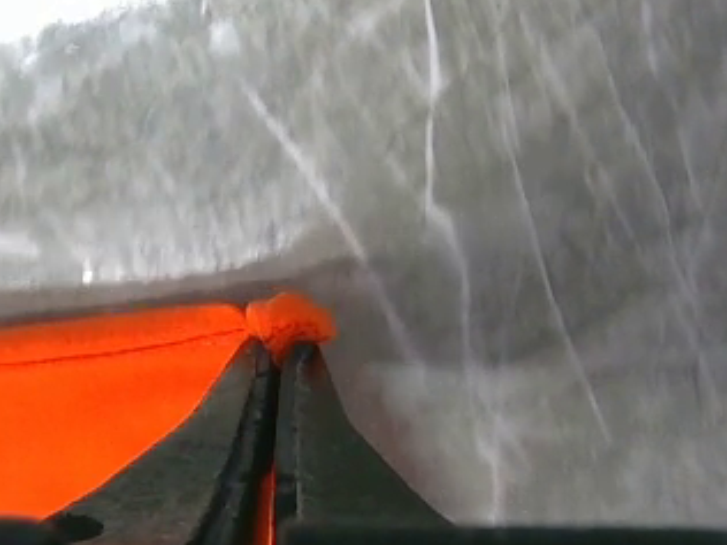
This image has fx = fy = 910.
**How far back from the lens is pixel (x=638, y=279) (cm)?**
13.9

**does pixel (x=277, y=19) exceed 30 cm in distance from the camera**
No

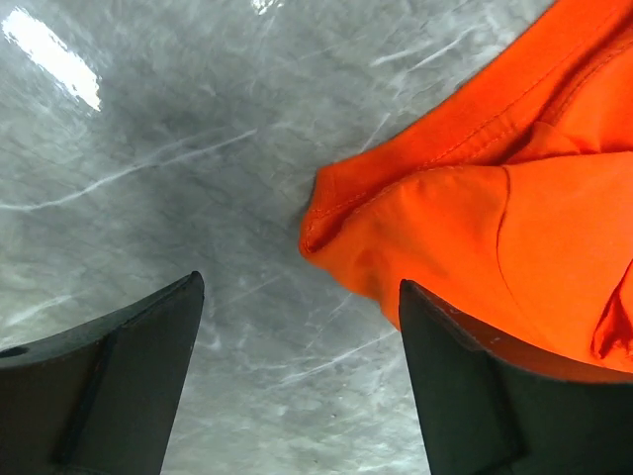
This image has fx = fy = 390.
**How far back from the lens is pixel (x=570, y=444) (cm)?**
5.4

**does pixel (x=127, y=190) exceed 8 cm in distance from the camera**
Yes

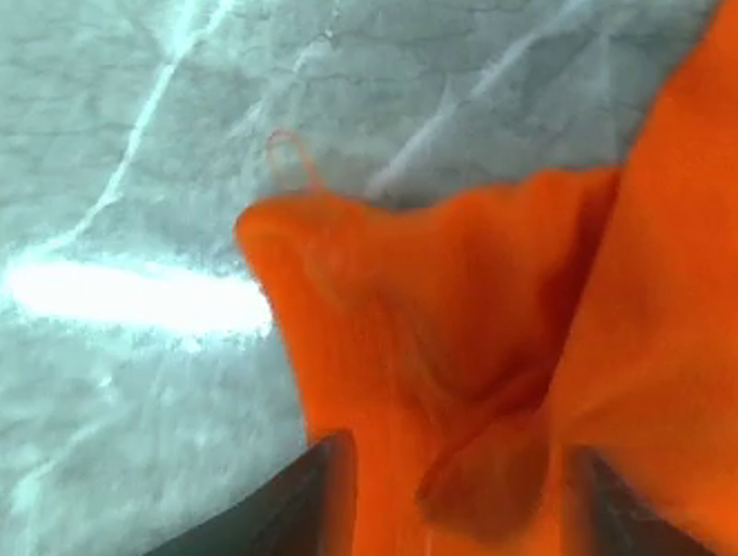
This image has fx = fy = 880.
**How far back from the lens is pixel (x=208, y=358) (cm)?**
19.3

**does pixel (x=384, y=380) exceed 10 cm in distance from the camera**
Yes

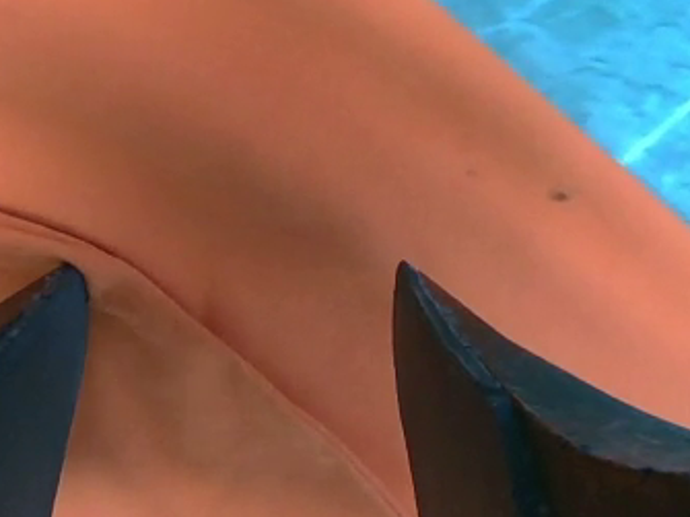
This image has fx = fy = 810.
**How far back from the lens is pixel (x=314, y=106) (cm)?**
15.2

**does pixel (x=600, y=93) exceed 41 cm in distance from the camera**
No

